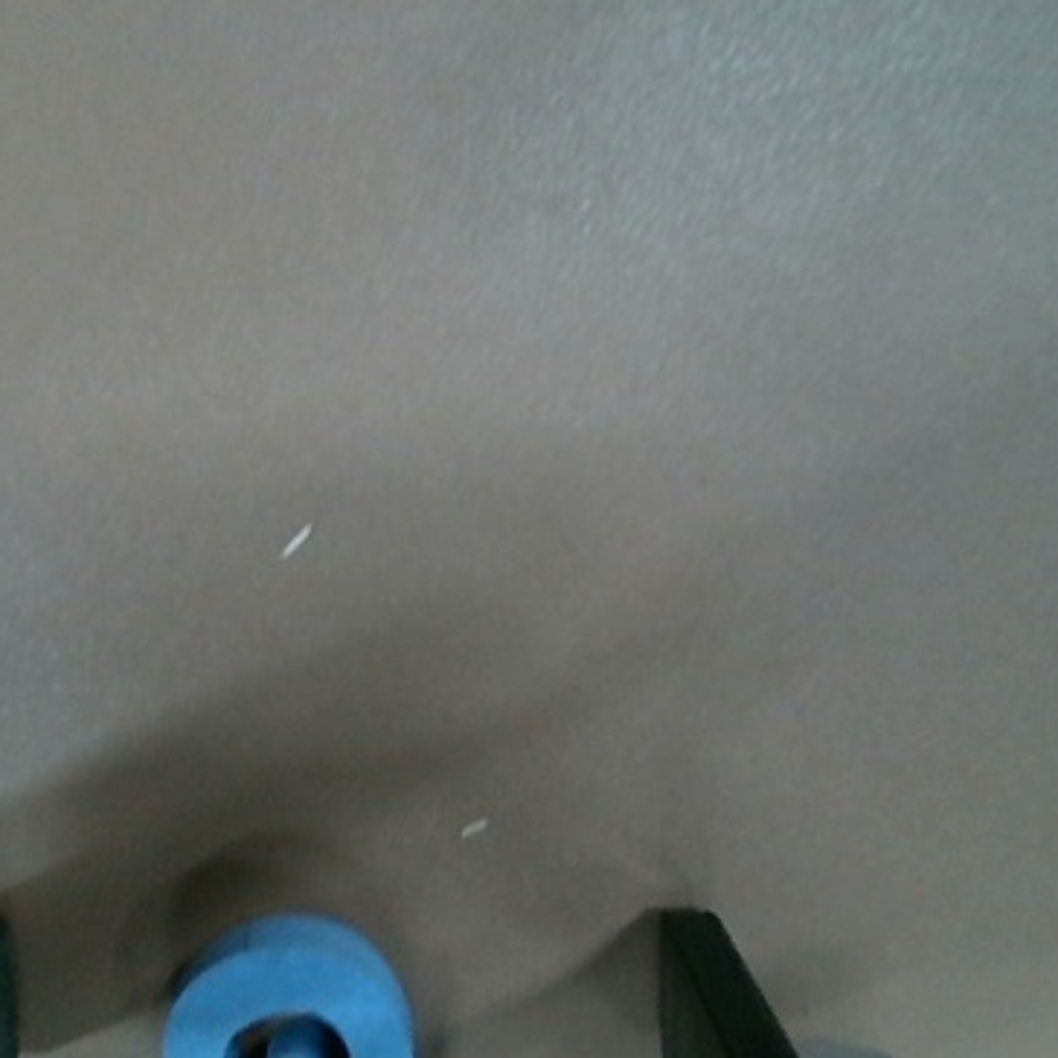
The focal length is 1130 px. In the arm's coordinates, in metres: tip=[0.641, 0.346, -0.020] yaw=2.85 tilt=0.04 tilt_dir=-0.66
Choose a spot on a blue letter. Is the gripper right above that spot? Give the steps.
Blue letter: pixel (292, 1056)
Going straight down, the gripper lands at: (337, 937)
Offset right in the image: about -0.003 m
Offset up in the image: about -0.003 m
Image right, in the arm's axes = (cos(yaw), sin(yaw)) = (cos(2.85), sin(2.85)) = (-0.958, 0.287)
Image up, in the arm's axes = (-sin(yaw), cos(yaw)) = (-0.287, -0.958)
Move = offset right * image right + offset up * image up = -0.003 * (-0.958, 0.287) + (-0.003) * (-0.287, -0.958) = (0.004, 0.002) m
New position = tip + move = (0.641, 0.346) + (0.004, 0.002) = (0.645, 0.348) m
Length of the move = sqrt(0.004^2 + 0.002^2) = 0.004 m
Lined up (within 0.02 m)? 0.004 < 0.02, so yes
